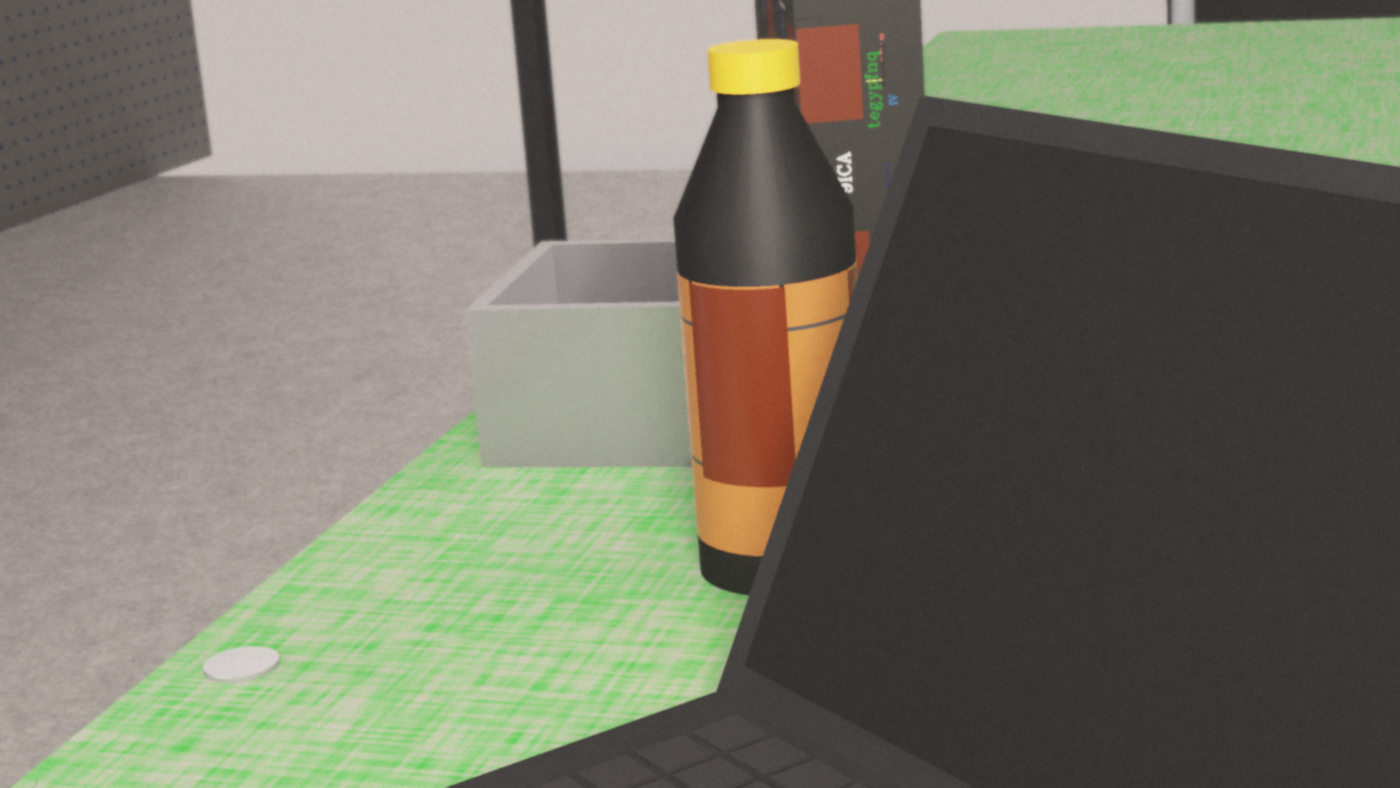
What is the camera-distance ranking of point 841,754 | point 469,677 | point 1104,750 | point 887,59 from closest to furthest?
point 1104,750
point 841,754
point 469,677
point 887,59

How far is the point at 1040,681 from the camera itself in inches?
22.06

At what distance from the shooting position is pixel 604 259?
98.8 centimetres

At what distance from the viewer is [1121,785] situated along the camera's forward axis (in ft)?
1.745

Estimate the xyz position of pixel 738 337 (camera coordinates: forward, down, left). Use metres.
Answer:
(0.729, -0.019, -0.013)

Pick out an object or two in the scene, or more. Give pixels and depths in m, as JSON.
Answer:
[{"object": "bottle", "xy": [756, 298], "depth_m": 0.723}]

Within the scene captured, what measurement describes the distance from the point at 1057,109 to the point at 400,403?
239.7cm

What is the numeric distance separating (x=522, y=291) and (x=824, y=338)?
0.798 feet

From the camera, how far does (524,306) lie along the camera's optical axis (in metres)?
0.889

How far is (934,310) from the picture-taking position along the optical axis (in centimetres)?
62.6

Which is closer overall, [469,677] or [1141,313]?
[1141,313]

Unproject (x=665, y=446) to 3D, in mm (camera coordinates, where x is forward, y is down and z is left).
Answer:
(891, 21, 14)

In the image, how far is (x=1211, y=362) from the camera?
0.544m

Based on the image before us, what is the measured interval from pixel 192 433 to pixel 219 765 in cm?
318.8

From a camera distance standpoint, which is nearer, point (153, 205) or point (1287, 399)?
point (1287, 399)

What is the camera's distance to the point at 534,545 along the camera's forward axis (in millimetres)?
818

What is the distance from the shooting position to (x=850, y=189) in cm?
101.0

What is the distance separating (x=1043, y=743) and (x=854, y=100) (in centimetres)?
49.6
